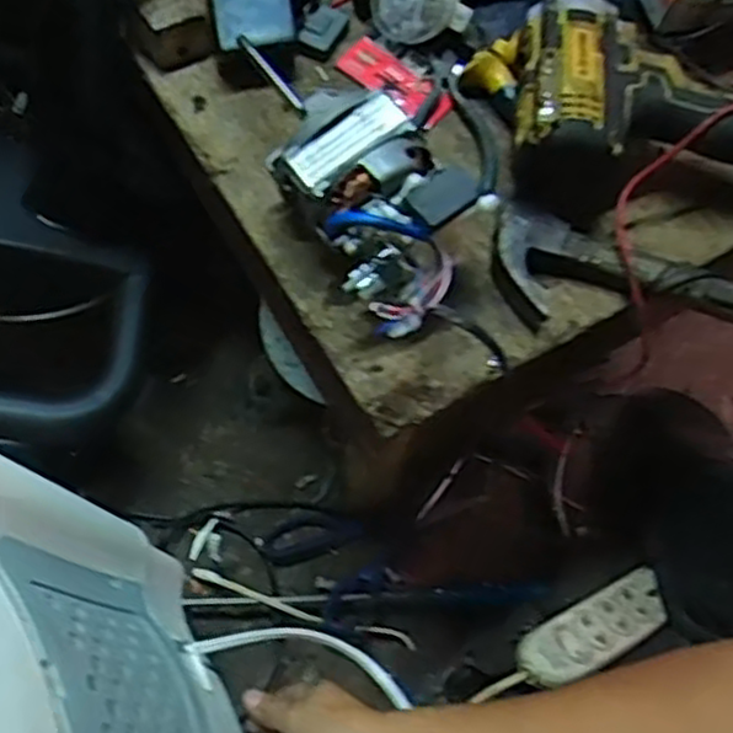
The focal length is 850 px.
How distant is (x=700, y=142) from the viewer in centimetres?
52.5

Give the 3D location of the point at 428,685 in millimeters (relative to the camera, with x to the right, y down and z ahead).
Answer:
(48, 267, 732)

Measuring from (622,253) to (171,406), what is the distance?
0.47m

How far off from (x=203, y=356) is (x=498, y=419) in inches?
11.47

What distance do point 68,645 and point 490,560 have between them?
0.47m

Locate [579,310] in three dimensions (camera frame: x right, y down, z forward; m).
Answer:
(0.122, -0.033, 0.526)

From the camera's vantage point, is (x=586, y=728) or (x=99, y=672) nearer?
(x=99, y=672)

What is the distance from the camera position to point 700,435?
2.675 ft

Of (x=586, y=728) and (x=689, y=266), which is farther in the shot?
(x=689, y=266)

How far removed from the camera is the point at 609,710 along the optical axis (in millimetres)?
437

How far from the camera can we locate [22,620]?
34.9cm

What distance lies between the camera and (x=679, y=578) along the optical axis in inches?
29.38

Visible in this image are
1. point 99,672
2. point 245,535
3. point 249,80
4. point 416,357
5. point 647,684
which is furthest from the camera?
point 245,535

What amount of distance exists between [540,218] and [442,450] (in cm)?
34.9

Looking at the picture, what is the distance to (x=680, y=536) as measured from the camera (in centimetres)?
76.5

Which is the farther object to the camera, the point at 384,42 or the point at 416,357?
the point at 384,42

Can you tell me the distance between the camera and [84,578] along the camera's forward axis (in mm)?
460

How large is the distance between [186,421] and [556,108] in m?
0.48

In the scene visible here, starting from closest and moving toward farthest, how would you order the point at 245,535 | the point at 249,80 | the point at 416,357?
the point at 416,357 → the point at 249,80 → the point at 245,535

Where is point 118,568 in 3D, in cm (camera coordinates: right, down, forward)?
(-15.4, 12.6, 51.1)

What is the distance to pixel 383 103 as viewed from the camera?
1.551ft

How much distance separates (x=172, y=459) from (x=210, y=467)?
3.8 cm

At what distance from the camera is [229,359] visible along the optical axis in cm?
83.9
